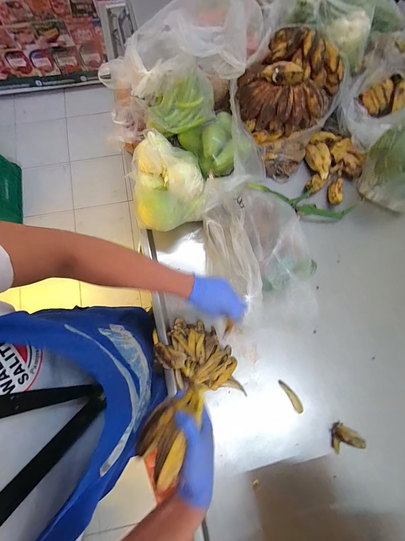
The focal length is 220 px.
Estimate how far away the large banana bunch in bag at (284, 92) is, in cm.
64.3
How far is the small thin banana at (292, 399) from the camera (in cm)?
64.4
